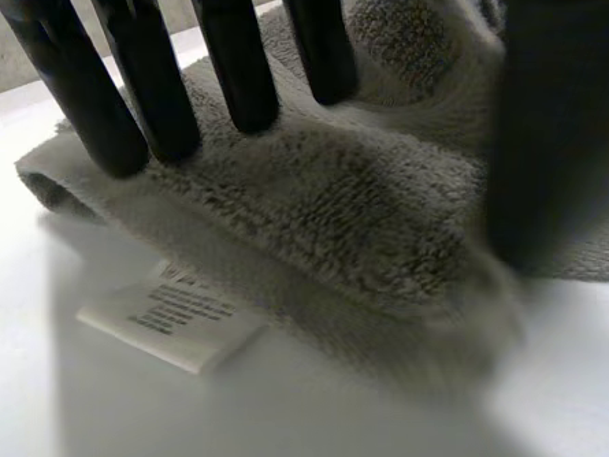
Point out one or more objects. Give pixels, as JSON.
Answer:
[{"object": "white care label", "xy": [174, 319]}, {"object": "folded towel", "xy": [359, 196]}]

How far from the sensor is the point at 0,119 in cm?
46.1

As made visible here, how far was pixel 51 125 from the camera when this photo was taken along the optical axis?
0.430m

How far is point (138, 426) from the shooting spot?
0.641ft

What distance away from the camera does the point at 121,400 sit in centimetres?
20.5

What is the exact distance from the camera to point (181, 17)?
0.574 m
